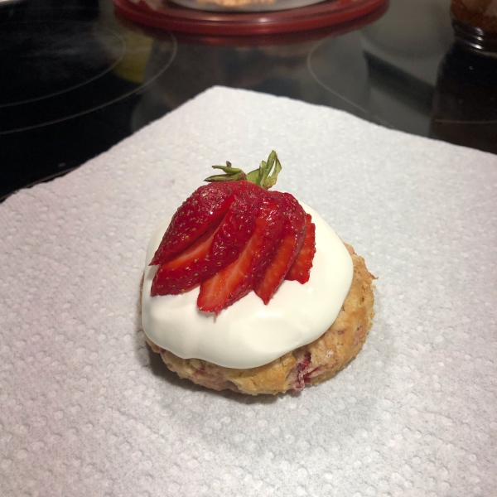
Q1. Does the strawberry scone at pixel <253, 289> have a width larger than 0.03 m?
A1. yes

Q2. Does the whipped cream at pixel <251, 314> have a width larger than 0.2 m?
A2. no

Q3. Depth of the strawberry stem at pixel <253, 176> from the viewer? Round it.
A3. It's 0.24 m away.

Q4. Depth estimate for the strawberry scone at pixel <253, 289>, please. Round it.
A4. It's about 0.23 m away.

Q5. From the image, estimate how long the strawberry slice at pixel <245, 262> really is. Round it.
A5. It comes to about 0.04 m.

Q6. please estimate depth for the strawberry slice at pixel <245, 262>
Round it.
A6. Somewhere near 0.22 m.

